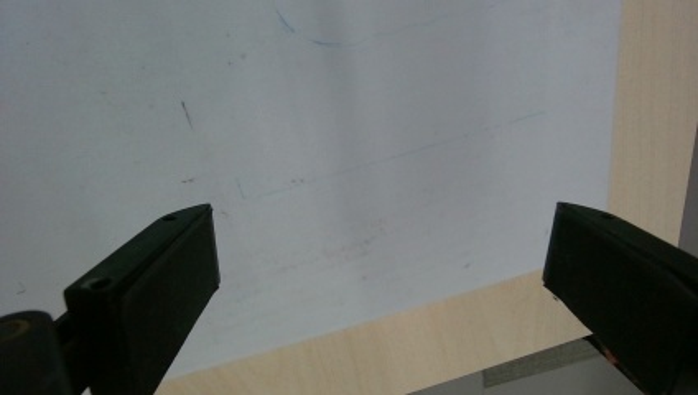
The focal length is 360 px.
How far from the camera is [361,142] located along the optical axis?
0.222m

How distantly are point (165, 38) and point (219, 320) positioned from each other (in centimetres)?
18.3

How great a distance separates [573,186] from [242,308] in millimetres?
255

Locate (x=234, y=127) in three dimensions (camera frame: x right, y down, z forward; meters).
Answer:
(-0.066, -0.040, 0.207)

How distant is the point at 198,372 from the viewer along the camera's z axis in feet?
0.906

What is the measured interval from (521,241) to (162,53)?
0.267m

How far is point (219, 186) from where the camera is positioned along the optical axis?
21.8cm

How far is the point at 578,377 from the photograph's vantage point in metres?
1.320

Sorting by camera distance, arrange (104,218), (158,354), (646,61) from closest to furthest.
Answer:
1. (158,354)
2. (104,218)
3. (646,61)

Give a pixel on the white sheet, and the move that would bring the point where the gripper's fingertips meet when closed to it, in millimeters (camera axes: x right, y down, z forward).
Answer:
(330, 124), offset (-20, -50, 102)

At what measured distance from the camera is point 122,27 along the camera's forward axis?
0.180m

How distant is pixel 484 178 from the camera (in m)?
0.246

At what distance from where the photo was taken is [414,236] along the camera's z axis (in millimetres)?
253

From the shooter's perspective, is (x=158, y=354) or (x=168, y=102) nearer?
(x=158, y=354)

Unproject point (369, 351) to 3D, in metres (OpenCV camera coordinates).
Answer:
(0.018, 0.132, 0.306)

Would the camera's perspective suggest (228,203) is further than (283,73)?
Yes

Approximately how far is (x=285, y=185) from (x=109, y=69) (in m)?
0.111

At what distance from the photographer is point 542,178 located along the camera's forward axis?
0.254 metres
